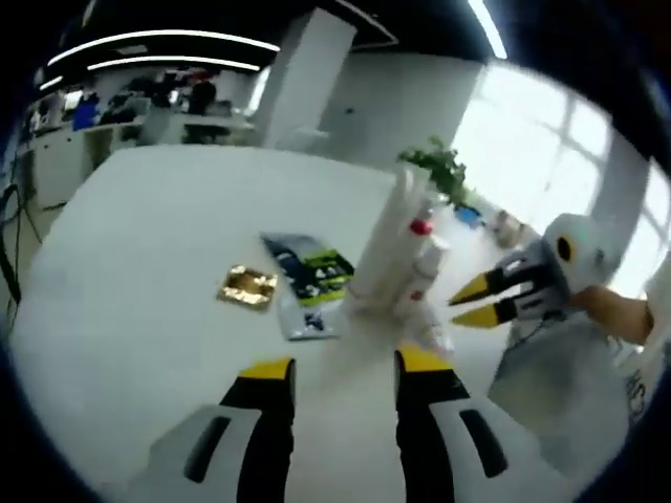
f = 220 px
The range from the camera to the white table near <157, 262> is 22 centimetres.
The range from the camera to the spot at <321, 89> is 244 centimetres.
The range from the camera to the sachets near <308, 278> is 30 centimetres.
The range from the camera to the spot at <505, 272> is 19 centimetres.
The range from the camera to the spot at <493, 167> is 187 centimetres.
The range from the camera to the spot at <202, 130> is 229 centimetres.
